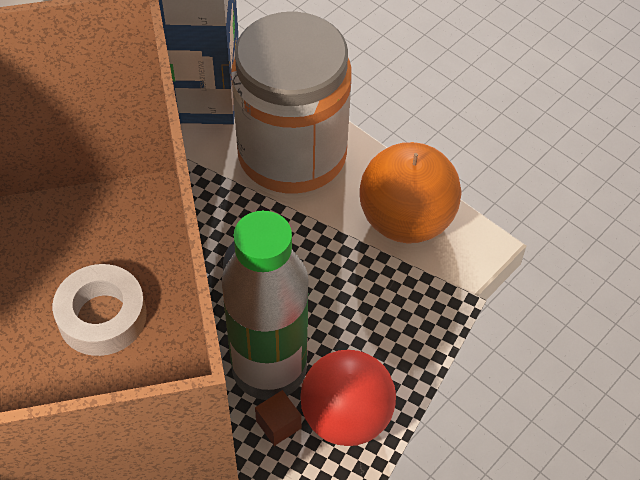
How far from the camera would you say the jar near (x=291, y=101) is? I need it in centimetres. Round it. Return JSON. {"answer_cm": 66}
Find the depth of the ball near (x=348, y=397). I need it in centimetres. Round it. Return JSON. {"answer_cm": 59}
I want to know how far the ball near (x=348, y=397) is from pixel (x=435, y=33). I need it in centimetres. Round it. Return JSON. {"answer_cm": 157}
